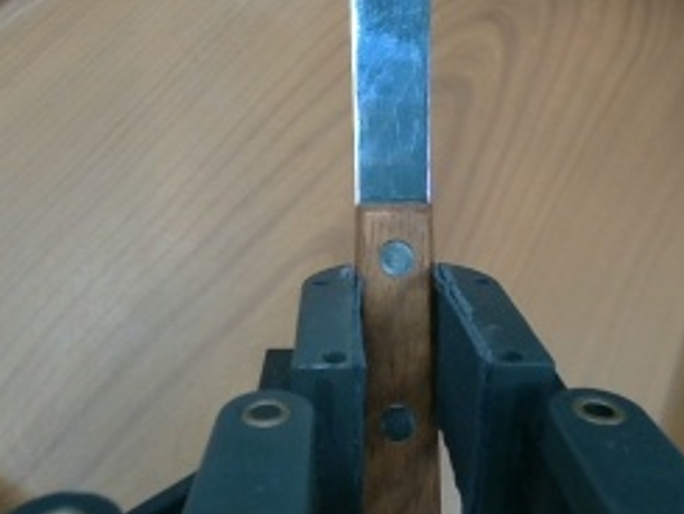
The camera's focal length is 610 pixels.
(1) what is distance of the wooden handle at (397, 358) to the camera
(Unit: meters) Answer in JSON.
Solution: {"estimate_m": 0.096}
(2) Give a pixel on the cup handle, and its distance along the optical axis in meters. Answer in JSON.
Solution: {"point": null, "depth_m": null}
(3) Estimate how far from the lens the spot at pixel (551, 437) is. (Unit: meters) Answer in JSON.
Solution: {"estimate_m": 0.067}
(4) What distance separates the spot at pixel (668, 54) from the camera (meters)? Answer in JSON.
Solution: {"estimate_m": 0.284}
